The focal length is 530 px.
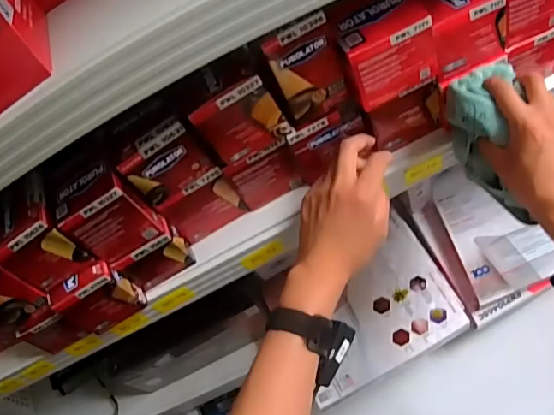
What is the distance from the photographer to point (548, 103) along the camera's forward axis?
1.458 feet

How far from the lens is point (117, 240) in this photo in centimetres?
50.6

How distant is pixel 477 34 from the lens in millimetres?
465

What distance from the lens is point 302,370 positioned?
451 mm

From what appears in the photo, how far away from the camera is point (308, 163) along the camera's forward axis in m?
0.547

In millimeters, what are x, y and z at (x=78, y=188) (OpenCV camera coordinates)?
(-185, -17, 465)

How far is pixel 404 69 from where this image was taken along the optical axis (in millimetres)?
469

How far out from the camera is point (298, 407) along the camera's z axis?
438 millimetres

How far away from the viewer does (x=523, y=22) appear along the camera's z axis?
47.5cm

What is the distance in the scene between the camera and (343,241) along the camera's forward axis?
0.504 m
